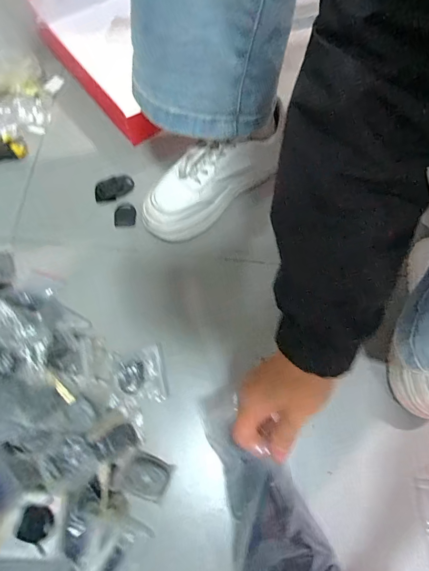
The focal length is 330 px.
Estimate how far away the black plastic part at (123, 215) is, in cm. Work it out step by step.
Edge pixels: (125, 203), (125, 227)
Real size ≈ 3.7 cm
Size in the image = 227 − 203 = 24 px
Distance = focal length × real size / size in the image = 330 × 3.7 / 24 = 50.9 cm
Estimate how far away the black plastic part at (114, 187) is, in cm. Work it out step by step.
Edge pixels: (94, 197), (133, 181)
Real size ≈ 6.6 cm
Size in the image = √((133 − 94)² + (197 − 181)²) = 42 px
Distance = focal length × real size / size in the image = 330 × 6.6 / 42 = 51.9 cm
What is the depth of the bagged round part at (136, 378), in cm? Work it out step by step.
Edge pixels: (140, 350), (140, 403)
Real size ≈ 6.7 cm
Size in the image = 403 − 350 = 53 px
Distance = focal length × real size / size in the image = 330 × 6.7 / 53 = 41.7 cm
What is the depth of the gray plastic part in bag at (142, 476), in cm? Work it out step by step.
Edge pixels: (113, 465), (168, 486)
Real size ≈ 7.0 cm
Size in the image = √((168 − 113)² + (486 − 465)²) = 59 px
Distance = focal length × real size / size in the image = 330 × 7.0 / 59 = 39.2 cm
